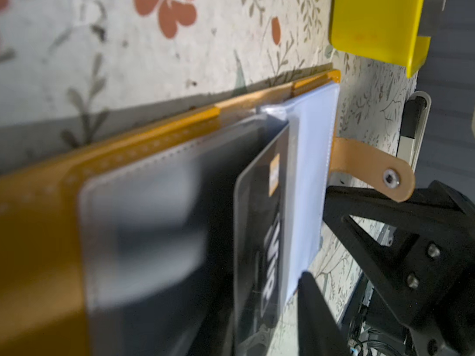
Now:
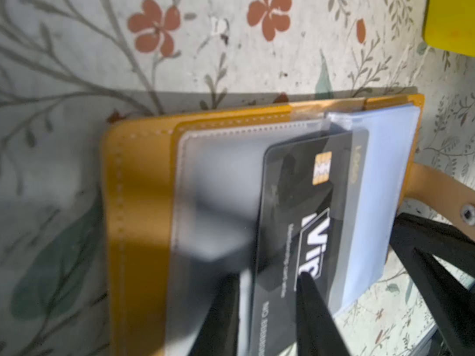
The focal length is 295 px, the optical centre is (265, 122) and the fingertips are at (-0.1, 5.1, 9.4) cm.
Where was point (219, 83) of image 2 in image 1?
[94, 101]
